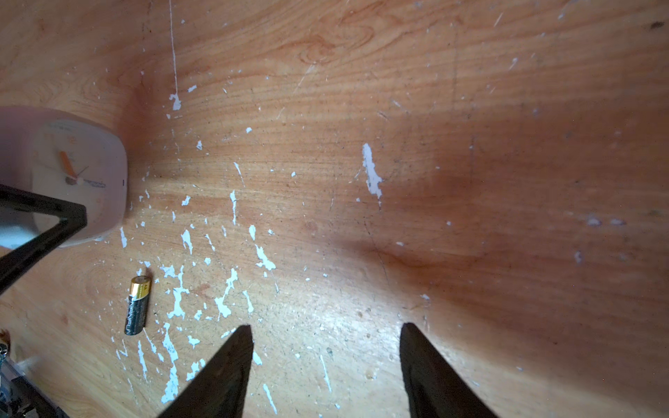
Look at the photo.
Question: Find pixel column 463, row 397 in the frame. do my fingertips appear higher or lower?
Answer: higher

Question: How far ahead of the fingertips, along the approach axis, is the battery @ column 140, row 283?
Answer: ~9.5 centimetres

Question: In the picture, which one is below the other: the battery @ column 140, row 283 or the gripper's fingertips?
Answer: the gripper's fingertips

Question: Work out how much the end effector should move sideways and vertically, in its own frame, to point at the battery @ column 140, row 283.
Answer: left by 16.9 centimetres, down by 6.5 centimetres

